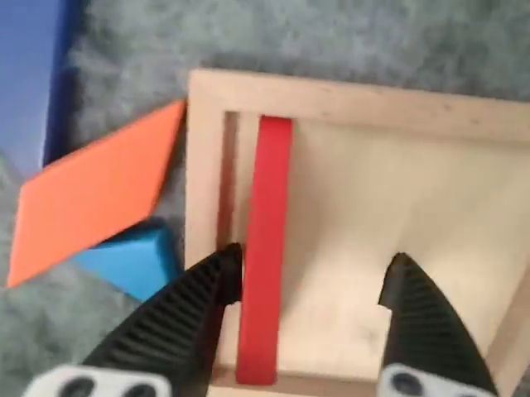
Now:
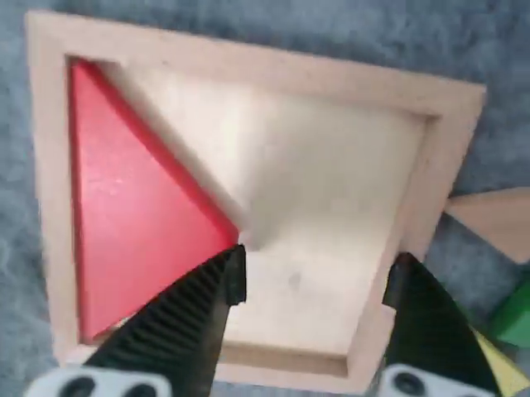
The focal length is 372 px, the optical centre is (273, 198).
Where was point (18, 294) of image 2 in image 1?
hidden
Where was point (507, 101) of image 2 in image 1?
out of view
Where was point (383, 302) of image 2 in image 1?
on the gripper
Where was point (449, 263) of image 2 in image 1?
out of view
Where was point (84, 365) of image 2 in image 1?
on the gripper
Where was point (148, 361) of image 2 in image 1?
on the gripper
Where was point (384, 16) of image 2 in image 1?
out of view
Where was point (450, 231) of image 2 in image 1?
out of view
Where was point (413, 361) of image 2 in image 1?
on the gripper
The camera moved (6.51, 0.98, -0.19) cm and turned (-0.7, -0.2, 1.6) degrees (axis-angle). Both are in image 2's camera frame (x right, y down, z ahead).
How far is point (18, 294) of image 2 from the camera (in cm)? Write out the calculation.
Same point in image 1: hidden, so can't triangulate
Depth by eye ≈ 14.0 cm
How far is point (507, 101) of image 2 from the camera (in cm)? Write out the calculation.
Same point in image 1: out of view, so can't triangulate
Depth by eye ≈ 11.0 cm
